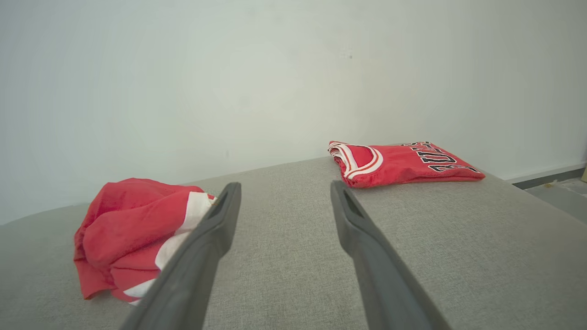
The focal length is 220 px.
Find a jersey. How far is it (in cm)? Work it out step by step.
Position in the image: (403, 162)
Endpoints: (338, 164), (470, 165)
Size in the image = √((470 − 338)² + (165 − 164)²) = 132 px
Real size ≈ 21.0 cm
Depth = focal length × real size / size in the image = 220 × 21.0 / 132 = 35.0 cm
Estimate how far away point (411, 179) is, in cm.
33.9
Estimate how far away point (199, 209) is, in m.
0.238
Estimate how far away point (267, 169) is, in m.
0.479
